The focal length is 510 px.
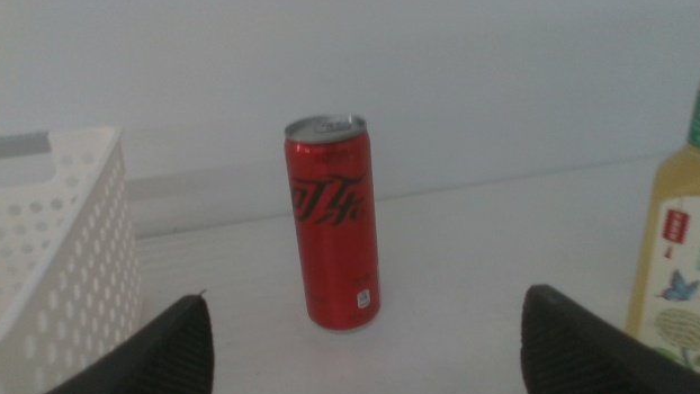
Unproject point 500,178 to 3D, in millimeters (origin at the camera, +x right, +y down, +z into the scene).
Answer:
(175, -22, 597)

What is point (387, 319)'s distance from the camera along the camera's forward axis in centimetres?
38.1

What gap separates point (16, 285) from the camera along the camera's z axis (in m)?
0.410

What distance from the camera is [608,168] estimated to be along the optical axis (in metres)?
0.591

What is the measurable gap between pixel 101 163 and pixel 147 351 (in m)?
0.242

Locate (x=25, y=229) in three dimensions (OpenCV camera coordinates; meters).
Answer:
(-0.250, 0.025, 0.394)

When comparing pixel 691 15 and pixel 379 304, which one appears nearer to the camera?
pixel 379 304

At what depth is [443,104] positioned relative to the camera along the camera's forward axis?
1.766 feet

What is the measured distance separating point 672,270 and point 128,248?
1.089 feet

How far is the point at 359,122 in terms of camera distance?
0.319m

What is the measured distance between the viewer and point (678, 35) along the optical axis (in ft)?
1.843

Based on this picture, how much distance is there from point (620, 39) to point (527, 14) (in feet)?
0.389

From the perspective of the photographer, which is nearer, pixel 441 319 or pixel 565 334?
pixel 565 334

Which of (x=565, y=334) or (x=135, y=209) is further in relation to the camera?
(x=135, y=209)

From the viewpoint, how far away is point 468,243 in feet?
1.544

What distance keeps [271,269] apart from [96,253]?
18.7 centimetres

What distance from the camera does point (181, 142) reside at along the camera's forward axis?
499mm
